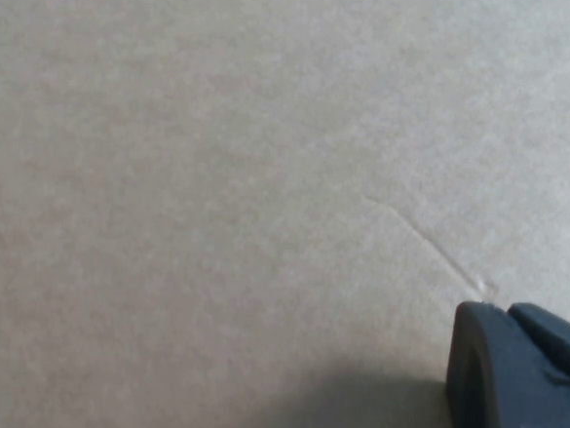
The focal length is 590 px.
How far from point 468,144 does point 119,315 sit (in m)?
0.096

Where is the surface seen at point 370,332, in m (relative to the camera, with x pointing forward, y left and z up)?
(0.124, -0.018, -0.025)

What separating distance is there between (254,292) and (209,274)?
0.41 inches

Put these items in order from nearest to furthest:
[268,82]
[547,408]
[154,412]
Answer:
[547,408] < [154,412] < [268,82]

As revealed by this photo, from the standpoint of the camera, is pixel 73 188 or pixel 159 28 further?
pixel 159 28

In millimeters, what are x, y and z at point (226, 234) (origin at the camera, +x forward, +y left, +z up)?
(129, 13, -5)

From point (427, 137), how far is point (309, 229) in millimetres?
43

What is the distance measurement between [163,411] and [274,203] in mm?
51

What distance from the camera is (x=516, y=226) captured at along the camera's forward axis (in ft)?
0.473

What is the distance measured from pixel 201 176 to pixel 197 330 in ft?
0.119

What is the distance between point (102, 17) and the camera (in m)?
0.153

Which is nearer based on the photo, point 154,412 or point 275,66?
point 154,412

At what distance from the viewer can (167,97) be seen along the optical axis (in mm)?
144

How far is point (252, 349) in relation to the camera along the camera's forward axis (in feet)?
0.386

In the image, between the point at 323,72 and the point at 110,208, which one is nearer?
the point at 110,208

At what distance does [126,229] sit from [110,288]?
0.013m

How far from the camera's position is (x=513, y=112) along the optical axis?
163 mm

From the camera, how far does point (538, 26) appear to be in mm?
183

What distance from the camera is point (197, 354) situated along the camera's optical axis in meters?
0.115

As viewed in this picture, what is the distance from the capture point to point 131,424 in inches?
4.21

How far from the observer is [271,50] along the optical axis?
15.8 centimetres

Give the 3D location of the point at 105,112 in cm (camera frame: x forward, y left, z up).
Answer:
(13.9, 4.2, 2.4)

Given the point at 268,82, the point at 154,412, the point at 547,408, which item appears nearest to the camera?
the point at 547,408
